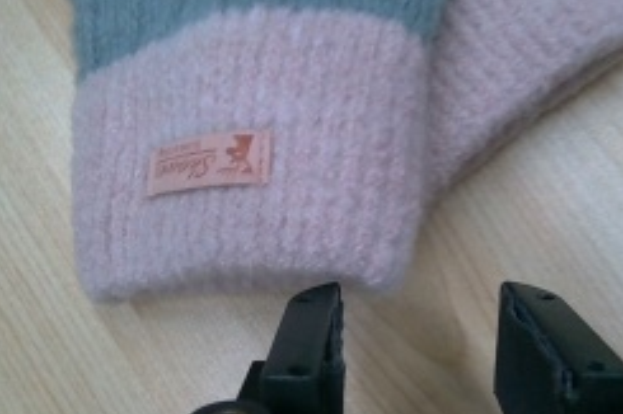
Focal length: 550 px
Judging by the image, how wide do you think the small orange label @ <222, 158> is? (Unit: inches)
0.4 inches

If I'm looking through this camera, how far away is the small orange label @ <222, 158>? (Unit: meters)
0.106 meters

